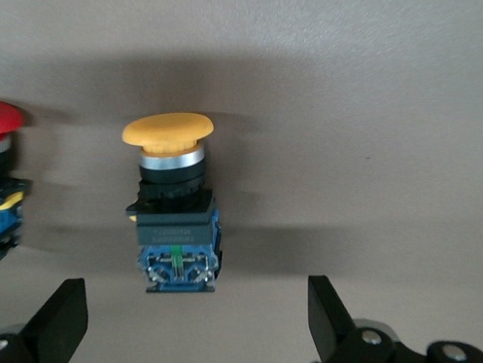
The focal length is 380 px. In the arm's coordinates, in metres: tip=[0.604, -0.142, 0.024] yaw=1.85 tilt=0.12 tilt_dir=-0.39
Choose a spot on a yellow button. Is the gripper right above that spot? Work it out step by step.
Yellow button: at (171, 203)
Where the gripper would land: (199, 271)
Error right in the image ≈ -0.012 m
Error up in the image ≈ 0.032 m
Image right, in the arm's axes = (cos(yaw), sin(yaw)) = (cos(1.85), sin(1.85)) = (-0.276, 0.961)
Image up, in the arm's axes = (-sin(yaw), cos(yaw)) = (-0.961, -0.276)
Move = error right · image right + error up · image up = -0.012 · (-0.276, 0.961) + 0.032 · (-0.961, -0.276) = (-0.027, -0.020) m
New position = tip + move = (0.604, -0.142) + (-0.027, -0.020) = (0.577, -0.162) m
Length of the move = √((-0.027)² + (-0.020)²) = 0.034 m
Lined up (within 0.02 m)? 0.034 ≥ 0.02, so no
